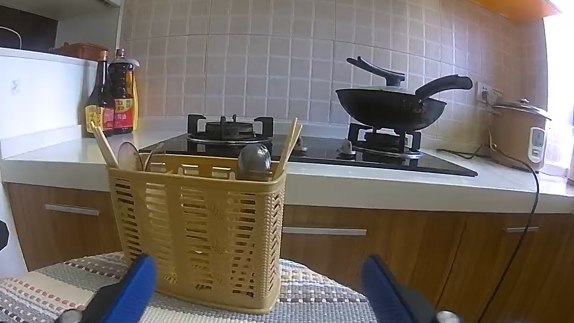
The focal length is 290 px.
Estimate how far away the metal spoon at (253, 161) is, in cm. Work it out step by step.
True size ≈ 3.3 cm
Opposite edges: (237, 160), (270, 163)
Apparent size = √((270 − 237)² + (163 − 160)²) = 33 px
Depth = focal length × true size ÷ apparent size = 290 × 3.3 ÷ 33 = 29.0 cm
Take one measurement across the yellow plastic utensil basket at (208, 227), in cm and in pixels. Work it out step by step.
True size ≈ 15.8 cm
Opposite edges: (190, 301), (198, 156)
Apparent size = √((198 − 190)² + (301 − 156)²) = 145 px
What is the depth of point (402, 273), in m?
0.487
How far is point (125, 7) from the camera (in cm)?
86.5
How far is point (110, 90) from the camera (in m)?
0.782
